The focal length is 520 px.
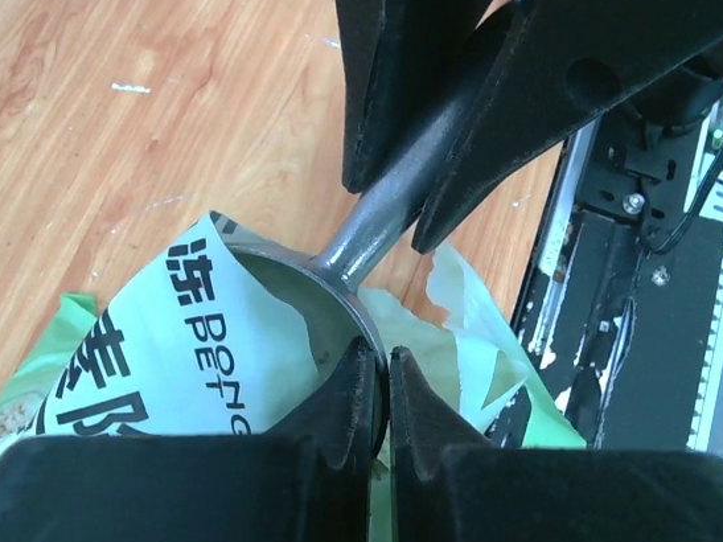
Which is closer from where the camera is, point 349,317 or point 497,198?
point 349,317

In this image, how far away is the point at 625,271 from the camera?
0.33m

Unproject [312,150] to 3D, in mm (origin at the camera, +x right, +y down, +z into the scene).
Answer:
(-33, -81, 353)

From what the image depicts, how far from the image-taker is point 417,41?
0.10m

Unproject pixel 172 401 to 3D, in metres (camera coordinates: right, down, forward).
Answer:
(-0.047, 0.033, 0.130)

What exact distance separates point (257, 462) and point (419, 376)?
0.275 ft

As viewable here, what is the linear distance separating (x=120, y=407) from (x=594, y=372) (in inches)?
10.77

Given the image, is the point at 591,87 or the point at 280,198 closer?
the point at 591,87

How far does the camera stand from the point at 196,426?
13.0cm

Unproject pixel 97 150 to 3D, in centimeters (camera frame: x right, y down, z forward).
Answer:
(-17.6, -8.0, 35.3)

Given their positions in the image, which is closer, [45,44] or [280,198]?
[280,198]

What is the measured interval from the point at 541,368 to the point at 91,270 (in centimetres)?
28.7

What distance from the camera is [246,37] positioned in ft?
1.24

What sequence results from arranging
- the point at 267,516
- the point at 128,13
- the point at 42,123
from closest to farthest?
1. the point at 267,516
2. the point at 42,123
3. the point at 128,13

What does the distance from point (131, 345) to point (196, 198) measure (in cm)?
22.7

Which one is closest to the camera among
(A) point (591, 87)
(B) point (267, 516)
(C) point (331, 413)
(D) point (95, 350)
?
(B) point (267, 516)

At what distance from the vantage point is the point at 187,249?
12.8 centimetres

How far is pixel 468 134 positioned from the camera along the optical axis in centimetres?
9.7

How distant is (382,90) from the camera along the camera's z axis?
4.22 inches

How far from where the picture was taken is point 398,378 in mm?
114

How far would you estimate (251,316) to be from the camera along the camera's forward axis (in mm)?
127

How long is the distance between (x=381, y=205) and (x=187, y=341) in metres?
0.06

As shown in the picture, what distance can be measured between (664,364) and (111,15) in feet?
1.46
